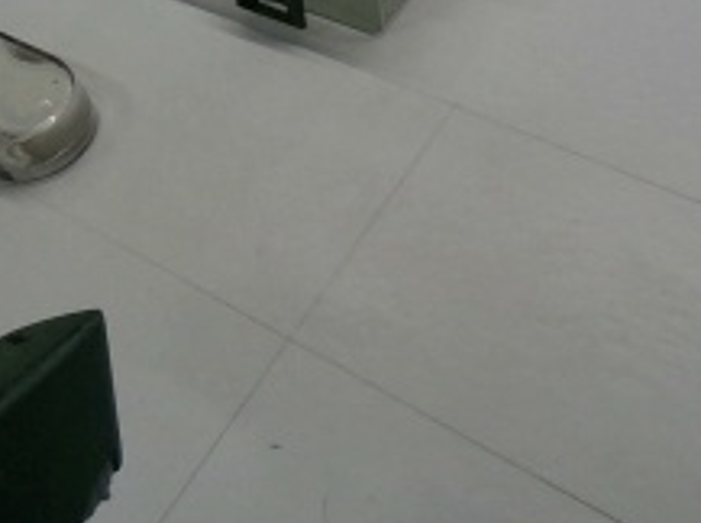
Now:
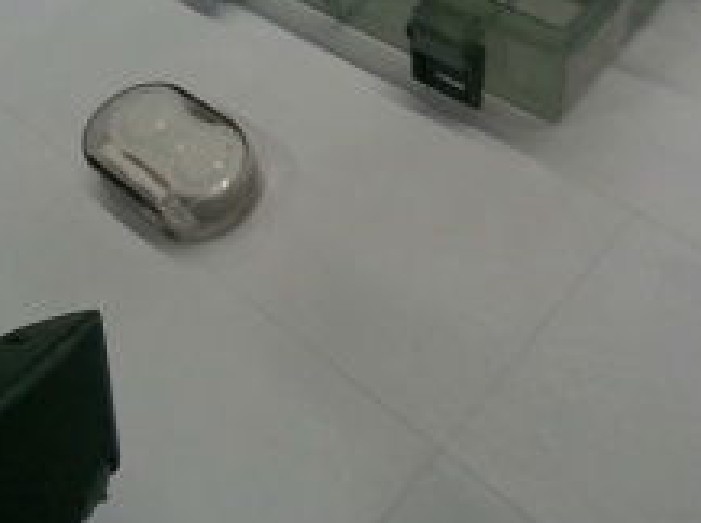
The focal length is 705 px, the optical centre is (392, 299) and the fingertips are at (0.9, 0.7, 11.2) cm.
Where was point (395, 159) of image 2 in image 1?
[228, 84]
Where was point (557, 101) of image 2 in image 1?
[374, 12]
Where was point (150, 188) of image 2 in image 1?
out of view
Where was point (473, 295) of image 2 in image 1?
[310, 197]
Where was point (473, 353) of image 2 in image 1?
[313, 248]
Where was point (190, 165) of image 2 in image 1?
[17, 104]
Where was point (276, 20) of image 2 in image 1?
out of view
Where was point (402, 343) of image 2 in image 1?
[245, 249]
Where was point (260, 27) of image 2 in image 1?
out of view
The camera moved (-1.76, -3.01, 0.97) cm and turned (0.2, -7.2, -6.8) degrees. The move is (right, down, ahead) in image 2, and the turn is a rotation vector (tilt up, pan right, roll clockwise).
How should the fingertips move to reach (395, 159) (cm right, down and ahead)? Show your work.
Same point in image 1: (228, 84)
Lens distortion: small
With the camera's turn undone = (228, 84) rotated by (-0.2, 7.2, 6.8) degrees = (345, 78)
Shift in y = 78 - 159 = -81 px
Pixels from centre = 78 - 299 = -221 px
Depth = (focal length × move down - pixels from centre × move ahead) / shift = (705 × (-3.01) - (-221) × 0.97) / (-81) = (-2122.05 - (-214.37)) / (-81) = -1907.68 / (-81) = 23.6 cm
Right of the camera = (x - centre x) × depth / focal length = (395 - 392) × 23.6 / 705 = 0.1 cm
Down from the camera = (y - centre y) × depth / focal length = (159 - 299) × 23.6 / 705 = -4.7 cm
Offset = (right, down, depth) - fingertips = (0.1, -4.7, 23.6) - (0.9, 0.7, 11.2) = (-0.8, -5.4, 12.4) cm
Would closing now pinch that exact spot? no
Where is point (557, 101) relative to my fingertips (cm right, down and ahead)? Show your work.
Same point in image 1: (374, 12)
Lens distortion: small
With the camera's turn undone = (374, 12) rotated by (-0.2, 7.2, 6.8) degrees = (497, 18)
Shift in y = 18 - 101 = -83 px
Pixels from centre = 18 - 299 = -281 px
Depth = (focal length × move down - pixels from centre × move ahead) / shift = (705 × (-3.01) - (-281) × 0.97) / (-83) = (-2122.05 - (-272.57)) / (-83) = -1849.48 / (-83) = 22.3 cm
Right of the camera = (x - centre x) × depth / focal length = (557 - 392) × 22.3 / 705 = 5.2 cm
Down from the camera = (y - centre y) × depth / focal length = (101 - 299) × 22.3 / 705 = -6.3 cm
Offset = (right, down, depth) - fingertips = (5.2, -6.3, 22.3) - (0.9, 0.7, 11.2) = (4.3, -7.0, 11.1) cm
Would closing now pinch that exact spot? no
